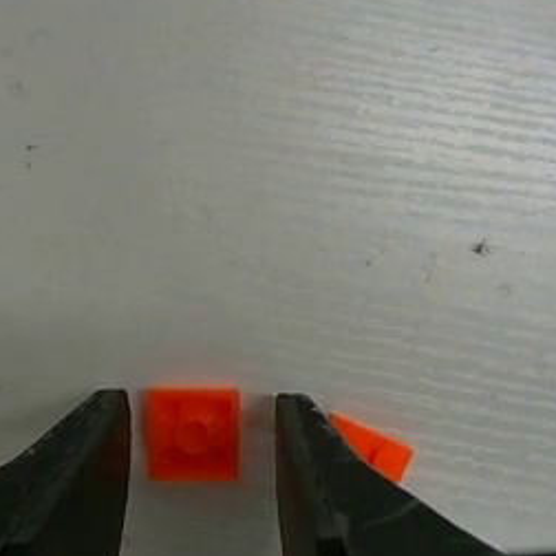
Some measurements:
* **required jaw opening for the orange-red brick near (197, 431):** 1.7 centimeters
